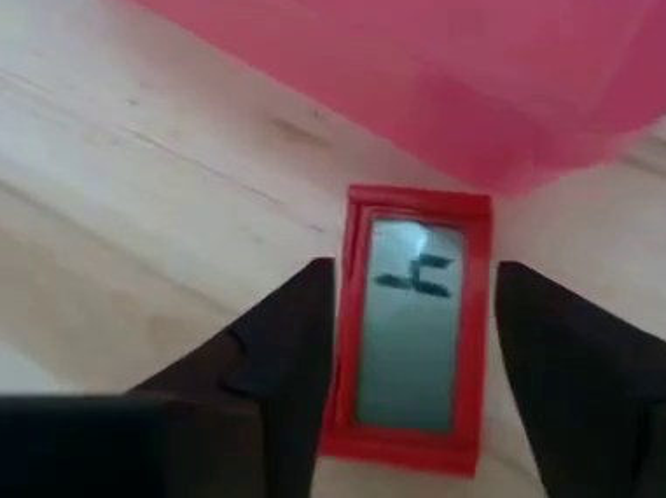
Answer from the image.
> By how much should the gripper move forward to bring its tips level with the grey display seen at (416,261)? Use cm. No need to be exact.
I'd say 2 centimetres.
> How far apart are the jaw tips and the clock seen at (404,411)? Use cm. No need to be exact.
3 centimetres away.
